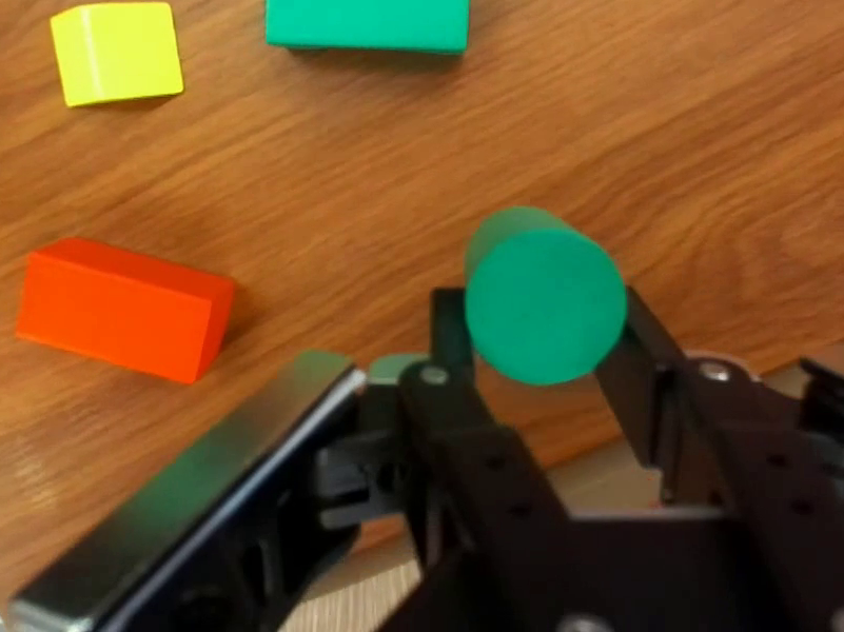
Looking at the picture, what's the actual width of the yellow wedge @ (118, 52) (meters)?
0.039
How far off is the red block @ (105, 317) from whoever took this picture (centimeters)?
24.3
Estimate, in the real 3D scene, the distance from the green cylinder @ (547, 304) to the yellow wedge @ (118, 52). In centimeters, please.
16.8
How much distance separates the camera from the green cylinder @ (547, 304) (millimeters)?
148
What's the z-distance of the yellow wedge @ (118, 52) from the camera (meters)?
0.243
